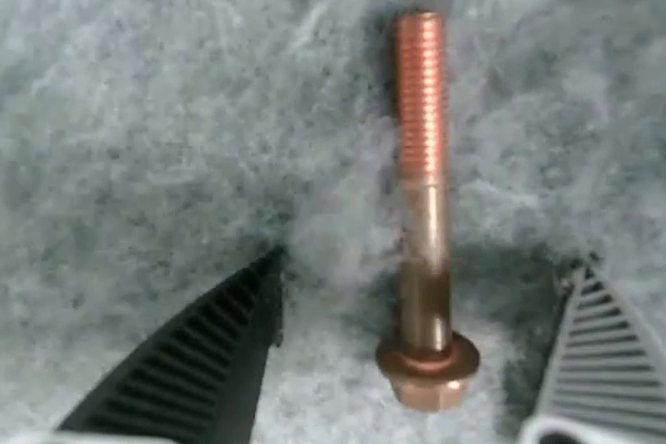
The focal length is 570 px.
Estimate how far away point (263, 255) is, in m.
0.11
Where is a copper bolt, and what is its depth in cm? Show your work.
Position in the image: (421, 215)
Edges: (395, 51), (433, 410)
Size in the image = sqrt((433 - 395)**2 + (410 - 51)**2) = 361 px
Physical size ~ 6.7 cm
Depth = focal length * physical size / size in the image = 570 * 6.7 / 361 = 10.6 cm
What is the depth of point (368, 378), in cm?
12.3
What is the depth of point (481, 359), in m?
0.12
